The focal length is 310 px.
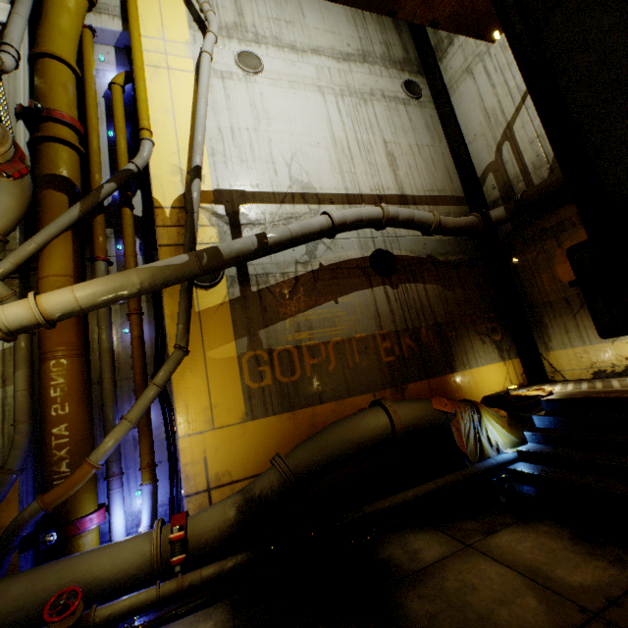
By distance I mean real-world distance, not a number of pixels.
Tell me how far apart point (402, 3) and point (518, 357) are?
893 centimetres

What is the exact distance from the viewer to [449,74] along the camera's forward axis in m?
10.7

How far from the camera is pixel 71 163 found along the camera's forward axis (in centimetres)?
662

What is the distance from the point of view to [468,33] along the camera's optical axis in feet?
19.4

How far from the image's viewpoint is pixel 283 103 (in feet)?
29.6

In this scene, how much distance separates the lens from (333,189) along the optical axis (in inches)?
346

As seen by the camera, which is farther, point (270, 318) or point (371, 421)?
point (270, 318)

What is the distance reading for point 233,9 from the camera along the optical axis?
9375 mm

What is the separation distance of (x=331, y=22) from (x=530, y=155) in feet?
26.1

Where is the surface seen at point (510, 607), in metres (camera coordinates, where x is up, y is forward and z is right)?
(-2.86, 3.05, 1.91)

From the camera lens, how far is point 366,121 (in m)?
9.91

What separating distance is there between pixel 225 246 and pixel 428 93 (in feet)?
33.6

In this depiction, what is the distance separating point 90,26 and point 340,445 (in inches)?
448

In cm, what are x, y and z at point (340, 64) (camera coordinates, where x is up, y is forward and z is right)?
(813, 1022, 85)

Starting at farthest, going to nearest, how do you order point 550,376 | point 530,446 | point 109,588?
point 550,376 → point 530,446 → point 109,588

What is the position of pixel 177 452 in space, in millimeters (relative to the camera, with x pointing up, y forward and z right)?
(-2810, 6355, -2771)

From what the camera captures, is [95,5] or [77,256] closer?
[77,256]

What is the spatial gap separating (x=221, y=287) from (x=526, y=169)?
349 inches

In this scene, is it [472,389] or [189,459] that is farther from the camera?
[472,389]

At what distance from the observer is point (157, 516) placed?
18.6 ft

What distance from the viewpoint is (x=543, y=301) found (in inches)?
343

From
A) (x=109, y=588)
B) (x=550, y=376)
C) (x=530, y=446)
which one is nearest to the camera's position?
(x=109, y=588)

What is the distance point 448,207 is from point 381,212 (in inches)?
152
